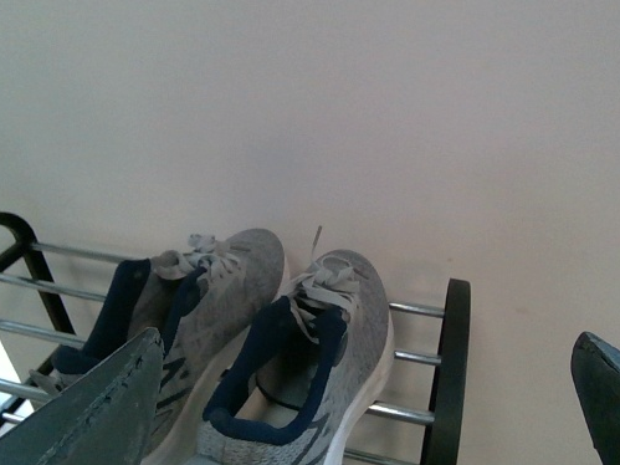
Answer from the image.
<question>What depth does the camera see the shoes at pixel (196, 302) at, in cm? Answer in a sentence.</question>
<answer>The distance from the camera to the shoes at pixel (196, 302) comes out to 32.6 cm.</answer>
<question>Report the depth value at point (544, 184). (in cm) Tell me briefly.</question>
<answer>The scene depth at point (544, 184) is 42.6 cm.</answer>
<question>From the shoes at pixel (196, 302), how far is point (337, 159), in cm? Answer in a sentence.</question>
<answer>Measured point to point, the shoes at pixel (196, 302) and point (337, 159) are 20.6 cm apart.</answer>
